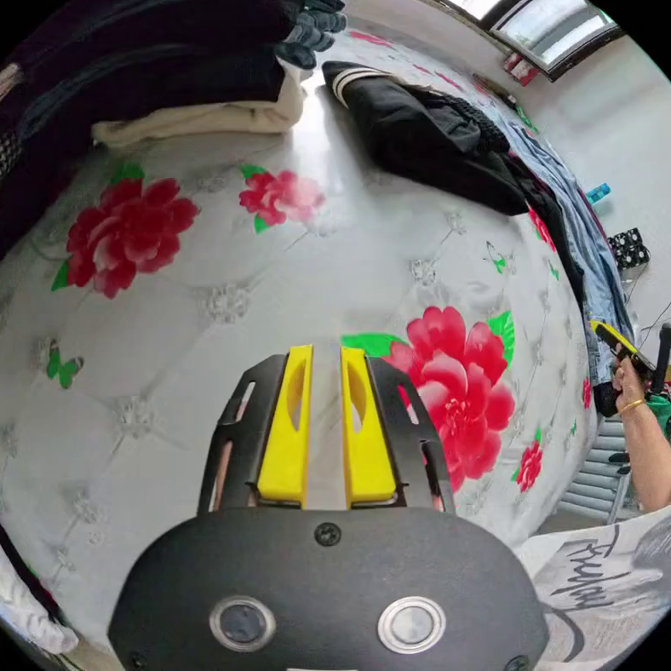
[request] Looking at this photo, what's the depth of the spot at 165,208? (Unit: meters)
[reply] The camera is 0.245 meters from the spot at 165,208.
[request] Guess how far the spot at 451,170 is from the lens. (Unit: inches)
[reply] 15.0 inches, roughly.
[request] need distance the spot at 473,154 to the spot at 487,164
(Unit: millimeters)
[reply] That's roughly 56 millimeters.
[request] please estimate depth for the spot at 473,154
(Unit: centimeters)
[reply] I'd estimate 37.8 centimeters.
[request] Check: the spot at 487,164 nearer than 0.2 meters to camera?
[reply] Nope.
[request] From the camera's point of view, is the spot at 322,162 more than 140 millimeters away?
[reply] Yep.
